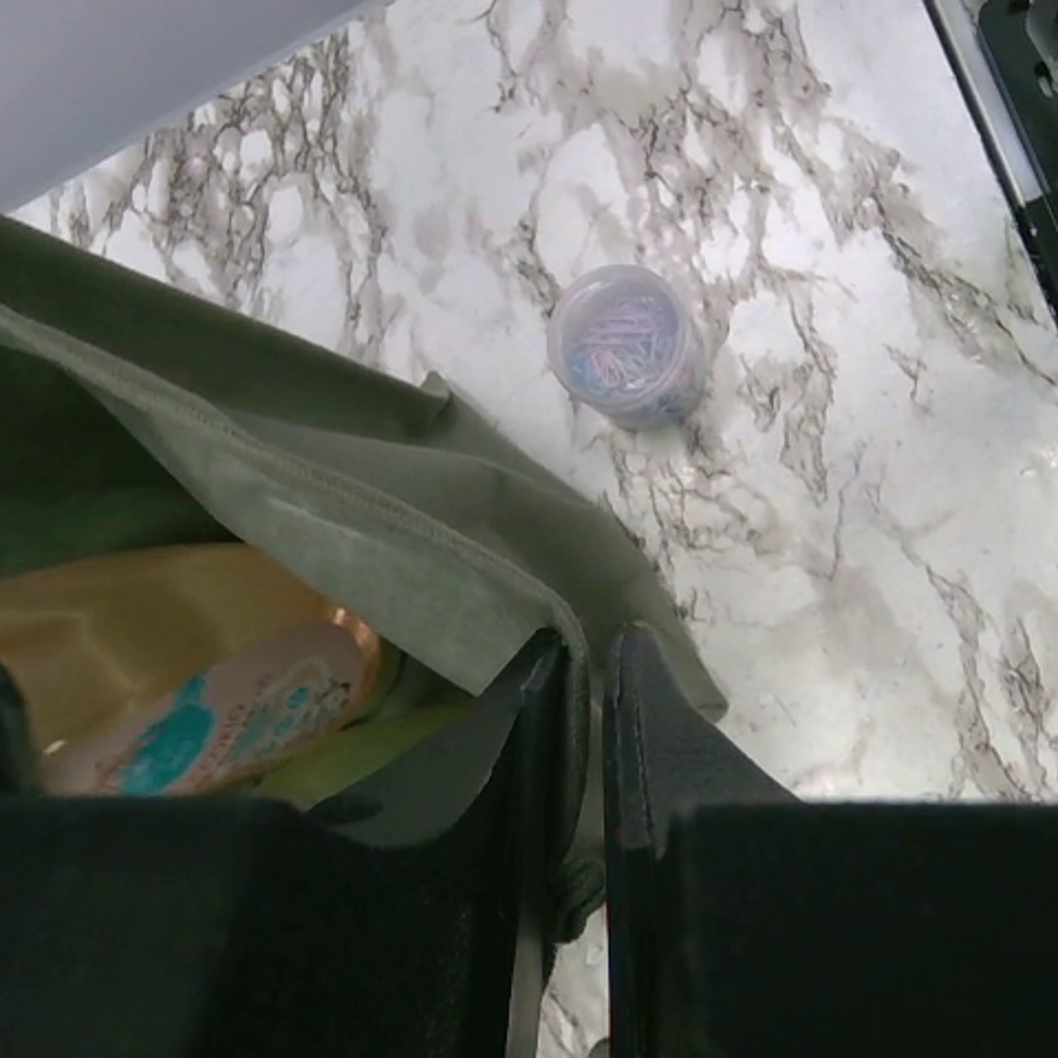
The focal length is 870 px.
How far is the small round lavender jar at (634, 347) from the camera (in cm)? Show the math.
True size ≈ 6.5 cm
Edge pixels: (547, 347), (702, 347)
Size in pixels = 702 − 547 = 155 px
Distance = focal length × true size / size in pixels = 870 × 6.5 / 155 = 36.5 cm
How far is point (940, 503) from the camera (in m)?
0.363
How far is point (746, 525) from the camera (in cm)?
38.4
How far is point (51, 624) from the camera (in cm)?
19.8
